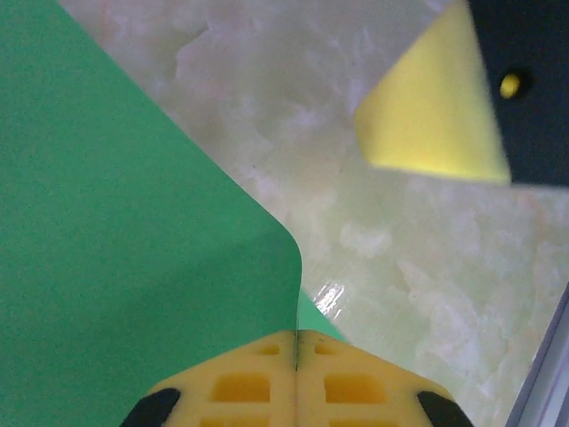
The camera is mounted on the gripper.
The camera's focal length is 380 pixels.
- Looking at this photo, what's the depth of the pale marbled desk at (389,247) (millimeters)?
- It's roughly 167 mm from the lens.
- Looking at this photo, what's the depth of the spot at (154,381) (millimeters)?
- It's roughly 118 mm from the lens.
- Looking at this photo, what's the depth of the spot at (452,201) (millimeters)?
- It's roughly 187 mm from the lens.
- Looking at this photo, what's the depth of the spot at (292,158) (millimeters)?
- It's roughly 155 mm from the lens.
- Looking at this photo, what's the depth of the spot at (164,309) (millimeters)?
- It's roughly 123 mm from the lens.
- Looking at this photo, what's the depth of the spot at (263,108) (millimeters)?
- It's roughly 153 mm from the lens.
